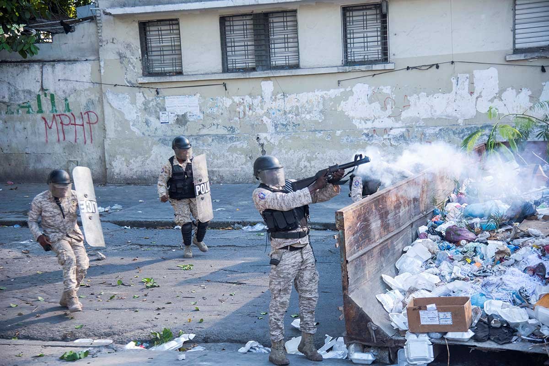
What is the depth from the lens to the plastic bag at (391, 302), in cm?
502.0
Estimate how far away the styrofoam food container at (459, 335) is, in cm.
419.1
